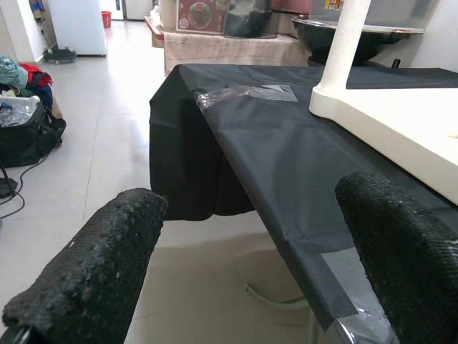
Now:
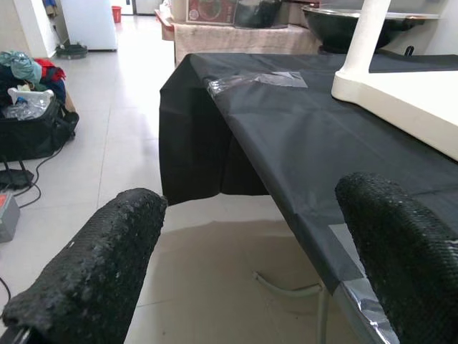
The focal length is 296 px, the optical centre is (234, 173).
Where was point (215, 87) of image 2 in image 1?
[205, 100]
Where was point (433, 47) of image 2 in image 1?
[418, 60]
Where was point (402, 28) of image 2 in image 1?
[389, 41]
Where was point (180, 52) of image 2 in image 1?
[170, 61]
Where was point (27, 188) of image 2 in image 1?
[10, 197]
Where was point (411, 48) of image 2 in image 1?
[398, 61]
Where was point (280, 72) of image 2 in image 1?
[270, 85]
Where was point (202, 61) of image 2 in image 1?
[192, 73]
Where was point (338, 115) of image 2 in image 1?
[329, 132]
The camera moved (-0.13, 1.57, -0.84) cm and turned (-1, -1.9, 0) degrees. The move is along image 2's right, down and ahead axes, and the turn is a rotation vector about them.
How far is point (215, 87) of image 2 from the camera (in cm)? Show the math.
Match in image 1: (205, 100)
Lens distortion: small
Without the rotation = (205, 100) rotated by (1, 1.9, 0) degrees = (215, 95)
Shift in y = 95 − 87 = 8 px, too small to triangulate
Depth ≈ 48.6 cm
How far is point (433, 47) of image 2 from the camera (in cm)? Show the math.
Match in image 1: (418, 60)
Lens distortion: small
Without the rotation = (418, 60) rotated by (1, 1.9, 0) degrees = (433, 52)
Shift in y = 52 − 47 = 5 px, too small to triangulate
Depth ≈ 98.0 cm
